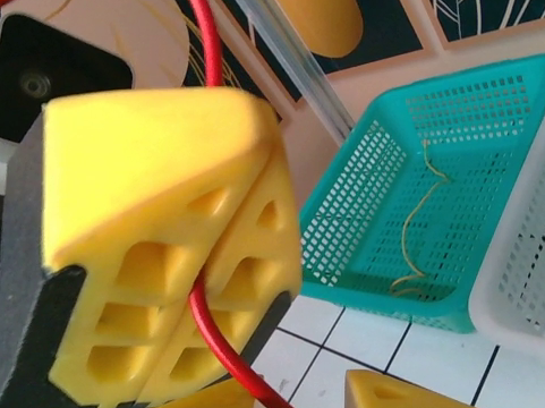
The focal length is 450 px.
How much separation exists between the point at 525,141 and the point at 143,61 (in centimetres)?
53.3

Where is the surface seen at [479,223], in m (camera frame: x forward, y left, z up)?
(0.517, -0.246, -0.023)

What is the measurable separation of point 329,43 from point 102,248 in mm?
781

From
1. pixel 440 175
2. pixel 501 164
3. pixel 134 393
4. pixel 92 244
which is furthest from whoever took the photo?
pixel 440 175

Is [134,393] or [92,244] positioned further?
[134,393]

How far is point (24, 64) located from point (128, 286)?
0.335 feet

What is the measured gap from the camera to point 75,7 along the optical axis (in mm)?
633

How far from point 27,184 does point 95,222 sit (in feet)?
0.08

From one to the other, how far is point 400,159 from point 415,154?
24 mm

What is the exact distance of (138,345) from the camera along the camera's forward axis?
0.260 feet

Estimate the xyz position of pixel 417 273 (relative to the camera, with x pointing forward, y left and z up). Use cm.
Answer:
(51.9, -17.2, -8.3)

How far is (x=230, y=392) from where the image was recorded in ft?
0.26

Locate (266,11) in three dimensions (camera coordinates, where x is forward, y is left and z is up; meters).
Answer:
(0.783, 0.009, 0.327)

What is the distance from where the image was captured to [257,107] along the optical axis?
0.244 feet

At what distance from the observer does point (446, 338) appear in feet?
1.47

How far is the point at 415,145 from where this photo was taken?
67.6 cm

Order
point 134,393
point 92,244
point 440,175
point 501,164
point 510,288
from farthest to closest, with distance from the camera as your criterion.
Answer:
point 440,175
point 501,164
point 510,288
point 134,393
point 92,244

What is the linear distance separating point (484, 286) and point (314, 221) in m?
0.27

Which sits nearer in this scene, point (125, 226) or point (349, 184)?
point (125, 226)

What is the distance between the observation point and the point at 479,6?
574 millimetres

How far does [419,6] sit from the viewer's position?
2.052ft

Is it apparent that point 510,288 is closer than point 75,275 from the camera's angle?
No

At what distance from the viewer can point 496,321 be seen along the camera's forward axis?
320 mm
